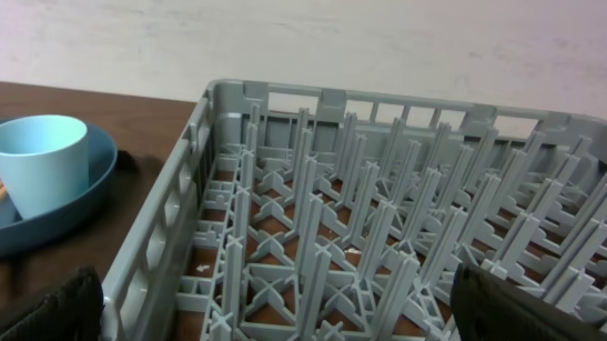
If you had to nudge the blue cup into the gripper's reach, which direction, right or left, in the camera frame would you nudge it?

right

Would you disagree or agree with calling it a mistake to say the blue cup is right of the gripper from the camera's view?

agree

